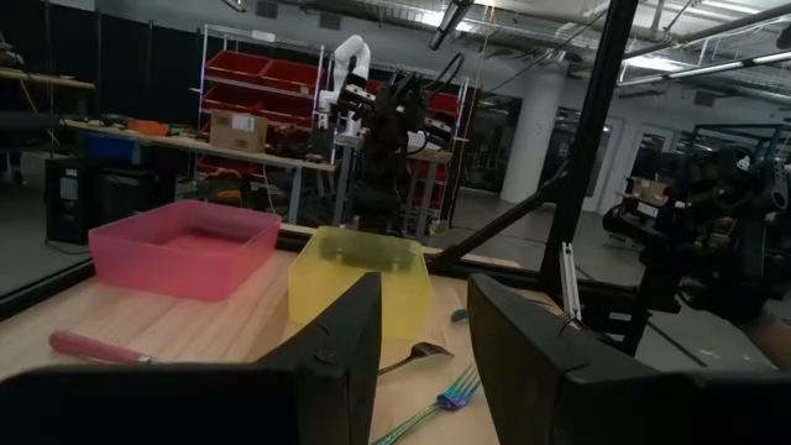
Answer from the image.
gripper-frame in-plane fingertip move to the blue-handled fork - Right: 46 mm, then down: 251 mm.
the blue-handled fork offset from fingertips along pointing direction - 227 mm.
